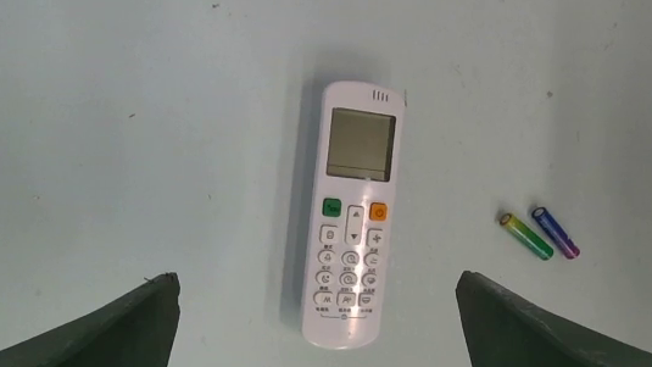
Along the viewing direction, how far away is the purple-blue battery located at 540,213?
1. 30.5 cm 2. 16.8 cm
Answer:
1
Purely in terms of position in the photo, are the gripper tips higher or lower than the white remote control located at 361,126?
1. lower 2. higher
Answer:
1
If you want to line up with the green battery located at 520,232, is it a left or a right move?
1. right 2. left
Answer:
1
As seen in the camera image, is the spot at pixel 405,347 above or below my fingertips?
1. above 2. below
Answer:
2
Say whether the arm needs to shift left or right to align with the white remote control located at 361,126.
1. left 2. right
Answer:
2
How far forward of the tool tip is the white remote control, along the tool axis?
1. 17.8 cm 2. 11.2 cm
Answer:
2
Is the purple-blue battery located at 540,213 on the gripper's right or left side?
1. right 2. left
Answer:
1
